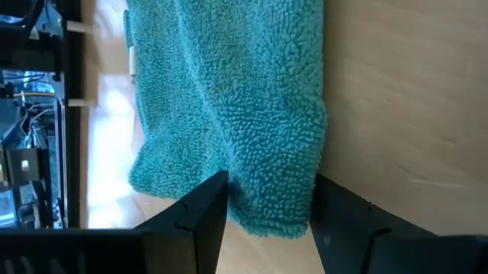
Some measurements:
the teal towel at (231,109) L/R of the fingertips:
left
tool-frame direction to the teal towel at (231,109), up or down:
up
